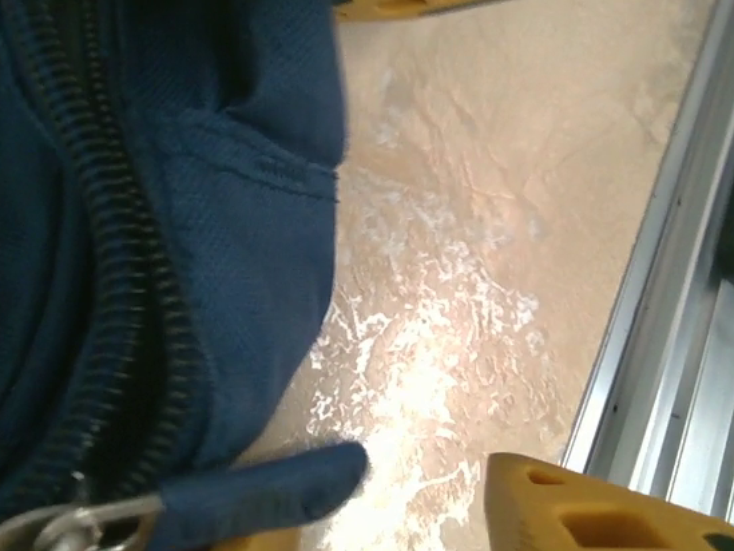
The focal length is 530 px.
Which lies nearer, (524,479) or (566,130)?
(524,479)

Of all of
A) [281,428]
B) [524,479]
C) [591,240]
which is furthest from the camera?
[591,240]

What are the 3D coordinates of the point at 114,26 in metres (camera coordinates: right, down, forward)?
(-0.041, -0.040, 0.087)

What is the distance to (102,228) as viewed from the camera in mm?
76

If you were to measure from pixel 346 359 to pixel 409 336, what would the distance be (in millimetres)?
21

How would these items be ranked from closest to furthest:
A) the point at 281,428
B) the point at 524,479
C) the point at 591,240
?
the point at 524,479, the point at 281,428, the point at 591,240

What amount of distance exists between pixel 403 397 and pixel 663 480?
10.4 cm

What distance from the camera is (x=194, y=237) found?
77mm

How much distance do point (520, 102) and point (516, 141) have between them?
1.6 cm

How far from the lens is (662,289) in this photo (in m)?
0.20

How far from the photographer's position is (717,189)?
215 millimetres

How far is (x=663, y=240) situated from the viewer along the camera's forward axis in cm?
20.4

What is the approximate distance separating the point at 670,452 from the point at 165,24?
199mm

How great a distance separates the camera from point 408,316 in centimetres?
15.7

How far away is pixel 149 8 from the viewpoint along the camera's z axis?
90 millimetres

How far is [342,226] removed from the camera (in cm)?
15.7

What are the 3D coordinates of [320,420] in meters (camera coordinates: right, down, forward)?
(-0.013, 0.039, 0.141)

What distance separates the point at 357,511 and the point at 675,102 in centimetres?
21.3

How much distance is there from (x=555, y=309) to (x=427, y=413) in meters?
0.06

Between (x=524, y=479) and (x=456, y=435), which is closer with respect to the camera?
(x=524, y=479)

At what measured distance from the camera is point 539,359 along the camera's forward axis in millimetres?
170

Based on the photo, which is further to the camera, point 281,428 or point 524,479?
point 281,428

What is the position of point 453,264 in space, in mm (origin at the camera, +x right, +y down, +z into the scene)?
(28, -4, 167)
